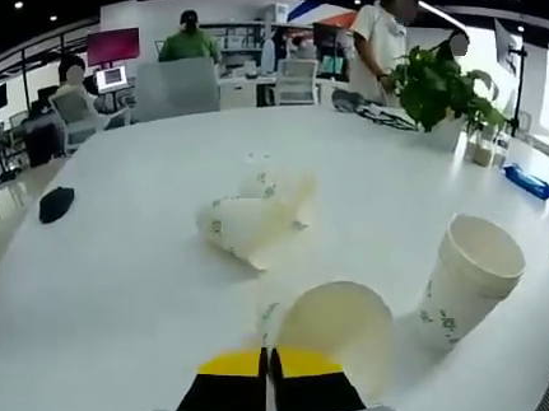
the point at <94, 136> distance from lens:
32 inches
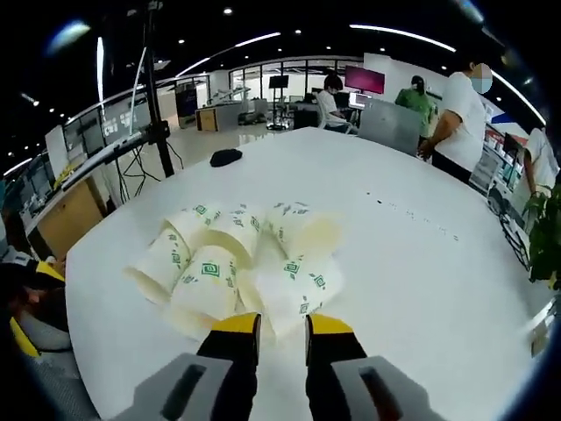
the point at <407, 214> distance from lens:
12 inches
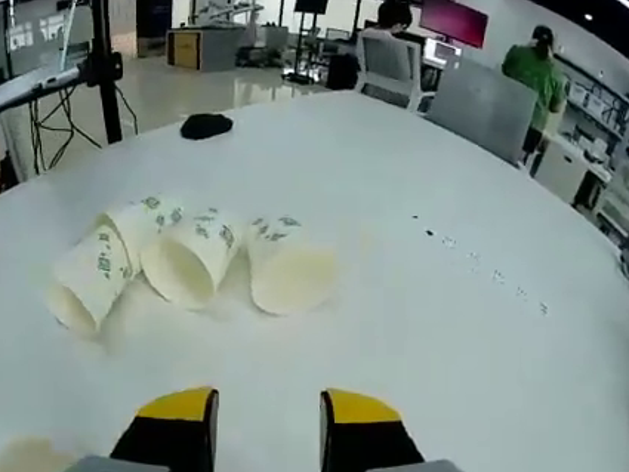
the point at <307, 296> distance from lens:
10 inches
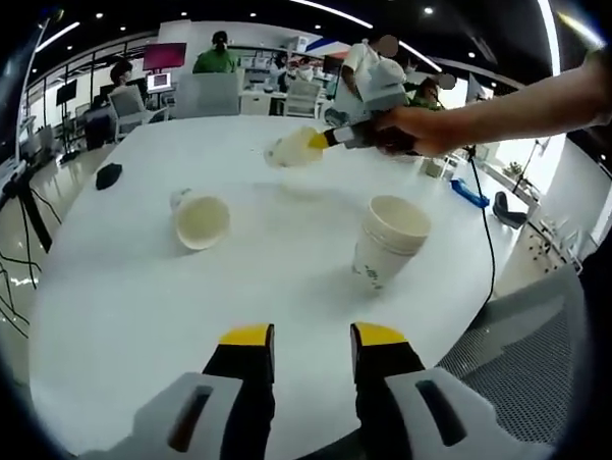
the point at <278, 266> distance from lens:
11 inches
